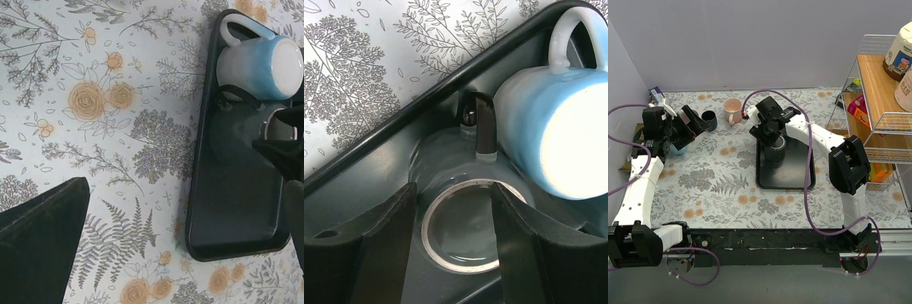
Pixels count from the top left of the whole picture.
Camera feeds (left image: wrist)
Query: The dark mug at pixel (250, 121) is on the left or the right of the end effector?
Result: Right.
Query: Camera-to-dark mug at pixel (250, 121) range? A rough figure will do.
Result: 42 cm.
